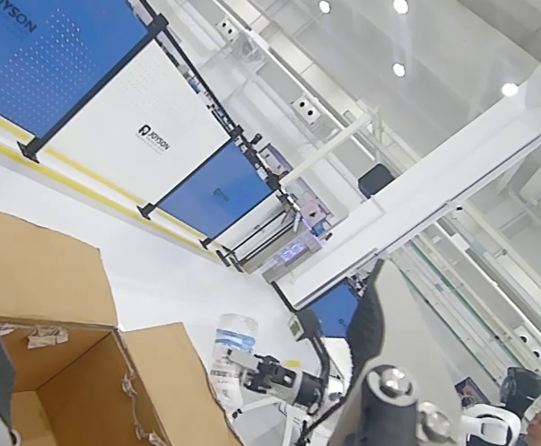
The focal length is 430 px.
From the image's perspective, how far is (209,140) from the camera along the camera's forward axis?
11.753 ft

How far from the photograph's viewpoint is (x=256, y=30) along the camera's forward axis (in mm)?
9267

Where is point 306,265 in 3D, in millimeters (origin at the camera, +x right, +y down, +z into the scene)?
(566, 686, 7230)

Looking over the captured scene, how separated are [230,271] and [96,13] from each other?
149.01 inches

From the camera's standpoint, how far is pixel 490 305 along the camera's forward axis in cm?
899.9

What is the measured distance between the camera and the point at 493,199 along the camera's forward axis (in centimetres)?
930.7

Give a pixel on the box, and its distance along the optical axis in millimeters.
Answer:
(87, 399), 511 millimeters

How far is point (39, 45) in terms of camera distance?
6.673 ft

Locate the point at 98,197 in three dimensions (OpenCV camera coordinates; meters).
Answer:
(-1.294, -0.202, 3.112)

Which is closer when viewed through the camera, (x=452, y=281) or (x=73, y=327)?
(x=73, y=327)

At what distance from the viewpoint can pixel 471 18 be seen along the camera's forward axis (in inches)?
321.18

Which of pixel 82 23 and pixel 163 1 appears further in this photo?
pixel 163 1

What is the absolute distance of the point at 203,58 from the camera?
27.944 feet

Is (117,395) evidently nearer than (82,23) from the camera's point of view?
Yes

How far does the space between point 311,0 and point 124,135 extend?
7567 millimetres

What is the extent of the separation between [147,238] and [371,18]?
7.063m

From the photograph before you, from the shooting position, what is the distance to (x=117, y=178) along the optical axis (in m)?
3.265

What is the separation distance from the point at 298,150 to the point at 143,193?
5.351 metres
